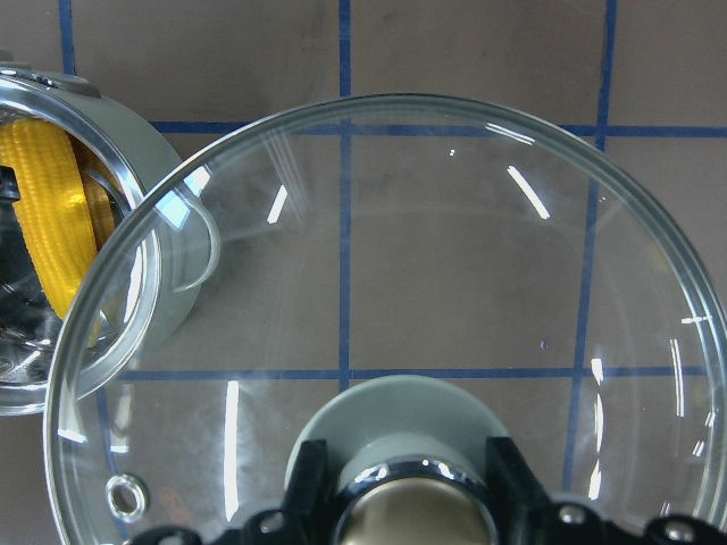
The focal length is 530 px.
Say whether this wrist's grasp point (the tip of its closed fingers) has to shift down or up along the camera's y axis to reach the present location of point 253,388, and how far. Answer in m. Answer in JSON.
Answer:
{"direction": "down", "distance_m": 0.044}

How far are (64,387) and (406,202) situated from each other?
30.8cm

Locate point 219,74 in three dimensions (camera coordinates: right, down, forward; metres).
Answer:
(-0.133, -0.172, 0.462)

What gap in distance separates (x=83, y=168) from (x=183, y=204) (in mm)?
274

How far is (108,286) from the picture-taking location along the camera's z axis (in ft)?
0.584

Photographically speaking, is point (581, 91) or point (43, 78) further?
point (581, 91)

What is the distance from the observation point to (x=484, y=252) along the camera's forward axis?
50.7cm

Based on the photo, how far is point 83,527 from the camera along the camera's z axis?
0.184 metres

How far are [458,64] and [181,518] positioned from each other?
431 millimetres

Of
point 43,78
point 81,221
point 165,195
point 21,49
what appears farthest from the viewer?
point 21,49

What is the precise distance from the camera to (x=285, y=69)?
0.463m

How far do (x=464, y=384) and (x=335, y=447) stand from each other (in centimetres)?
40.0

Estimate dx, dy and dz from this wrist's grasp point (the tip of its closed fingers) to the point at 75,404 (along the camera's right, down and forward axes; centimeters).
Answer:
(-11.4, -1.3, 2.3)

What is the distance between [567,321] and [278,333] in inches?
11.08

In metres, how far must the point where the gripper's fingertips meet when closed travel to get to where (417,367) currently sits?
0.367

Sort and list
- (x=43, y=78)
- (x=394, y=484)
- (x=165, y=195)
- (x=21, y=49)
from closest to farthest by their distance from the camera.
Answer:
(x=394, y=484)
(x=165, y=195)
(x=43, y=78)
(x=21, y=49)

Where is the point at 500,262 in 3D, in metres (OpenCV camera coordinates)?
(0.126, -0.006, 0.508)

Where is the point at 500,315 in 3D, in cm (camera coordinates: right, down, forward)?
(12.7, 4.5, 51.5)

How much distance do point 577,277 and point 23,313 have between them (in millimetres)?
498

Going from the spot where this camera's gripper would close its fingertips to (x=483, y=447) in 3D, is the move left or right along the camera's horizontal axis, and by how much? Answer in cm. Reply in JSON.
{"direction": "right", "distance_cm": 2.1}

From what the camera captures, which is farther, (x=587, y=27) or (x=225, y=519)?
(x=587, y=27)

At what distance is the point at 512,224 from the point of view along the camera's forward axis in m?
0.483

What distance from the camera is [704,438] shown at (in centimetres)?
19.1

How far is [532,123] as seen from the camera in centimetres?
18.0

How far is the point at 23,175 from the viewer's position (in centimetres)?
38.1

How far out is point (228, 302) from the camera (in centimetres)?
41.8

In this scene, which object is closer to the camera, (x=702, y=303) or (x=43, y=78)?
(x=702, y=303)
